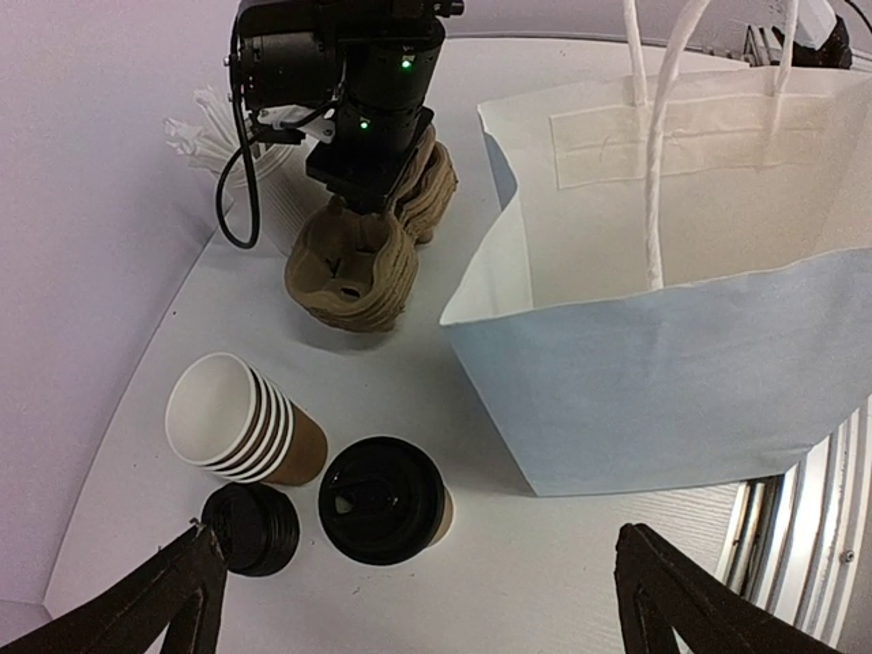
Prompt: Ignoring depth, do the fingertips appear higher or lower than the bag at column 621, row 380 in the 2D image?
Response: In the 2D image, the fingertips appear lower than the bag at column 621, row 380.

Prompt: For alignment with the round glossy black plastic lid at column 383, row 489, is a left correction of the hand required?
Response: Yes.

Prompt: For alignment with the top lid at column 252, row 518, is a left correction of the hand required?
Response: Yes.

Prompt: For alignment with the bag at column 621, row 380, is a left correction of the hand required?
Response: No.

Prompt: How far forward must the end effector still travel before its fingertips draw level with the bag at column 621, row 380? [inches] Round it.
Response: 3 inches.

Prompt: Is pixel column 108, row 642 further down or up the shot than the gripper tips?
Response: In the shot, pixel column 108, row 642 appears further down.

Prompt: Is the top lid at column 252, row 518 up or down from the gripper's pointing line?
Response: The gripper should go down.

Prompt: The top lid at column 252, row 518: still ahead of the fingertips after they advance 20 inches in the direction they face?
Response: No.

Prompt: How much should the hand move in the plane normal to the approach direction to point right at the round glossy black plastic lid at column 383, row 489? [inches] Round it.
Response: 1 inch left, then 5 inches down.

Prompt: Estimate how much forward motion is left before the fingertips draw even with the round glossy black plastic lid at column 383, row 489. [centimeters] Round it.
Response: 15 centimeters.

